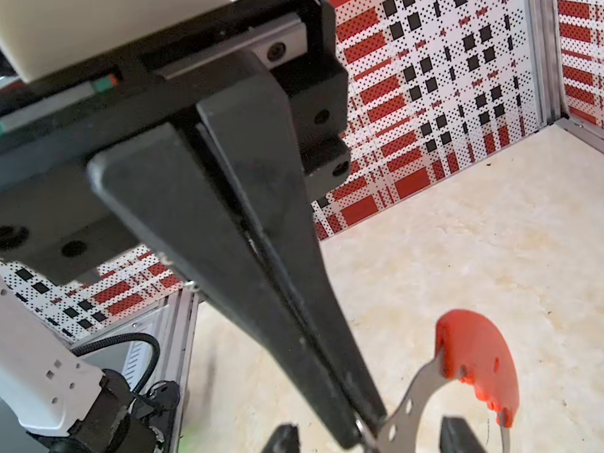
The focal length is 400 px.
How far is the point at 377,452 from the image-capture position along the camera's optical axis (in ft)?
0.32

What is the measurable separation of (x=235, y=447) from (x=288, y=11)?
512mm

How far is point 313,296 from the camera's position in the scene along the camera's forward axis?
95 millimetres

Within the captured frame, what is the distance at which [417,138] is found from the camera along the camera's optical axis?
717 mm

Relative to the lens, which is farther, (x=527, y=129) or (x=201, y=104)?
(x=527, y=129)

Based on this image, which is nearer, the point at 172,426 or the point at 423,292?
the point at 423,292

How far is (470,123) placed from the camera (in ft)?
2.33

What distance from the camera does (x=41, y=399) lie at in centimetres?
42.7

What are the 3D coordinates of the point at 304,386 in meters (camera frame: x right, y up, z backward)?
(0.001, -0.034, -0.092)

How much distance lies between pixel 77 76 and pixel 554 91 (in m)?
0.78

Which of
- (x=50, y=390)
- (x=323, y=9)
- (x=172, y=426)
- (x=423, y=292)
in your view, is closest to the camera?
(x=323, y=9)

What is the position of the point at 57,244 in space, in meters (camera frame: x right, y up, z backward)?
(-0.063, -0.004, -0.119)

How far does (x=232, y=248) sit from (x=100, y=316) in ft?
2.79

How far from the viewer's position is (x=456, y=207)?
2.030ft

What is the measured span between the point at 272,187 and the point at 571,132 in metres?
0.71

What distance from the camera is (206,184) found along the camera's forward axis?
96 mm

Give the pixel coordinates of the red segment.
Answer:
[476,365]

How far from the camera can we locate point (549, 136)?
2.072 feet
